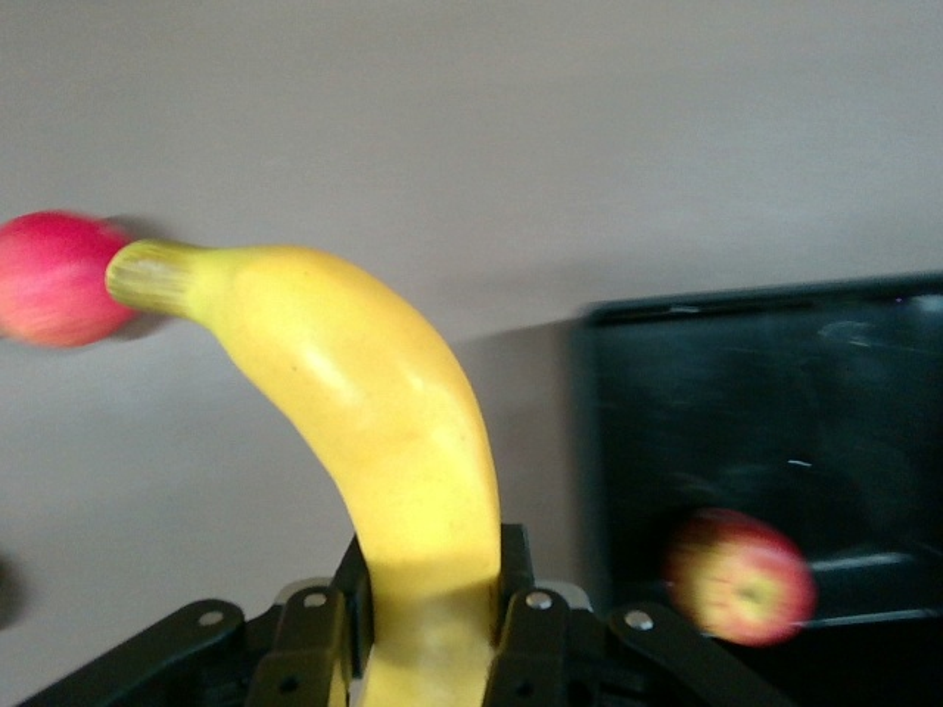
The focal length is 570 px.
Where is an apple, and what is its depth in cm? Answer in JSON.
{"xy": [56, 254], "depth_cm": 28.6}
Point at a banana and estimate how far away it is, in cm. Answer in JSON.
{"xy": [372, 386], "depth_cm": 12.2}
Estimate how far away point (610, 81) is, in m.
0.349
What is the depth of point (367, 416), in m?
0.122
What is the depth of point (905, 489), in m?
0.374
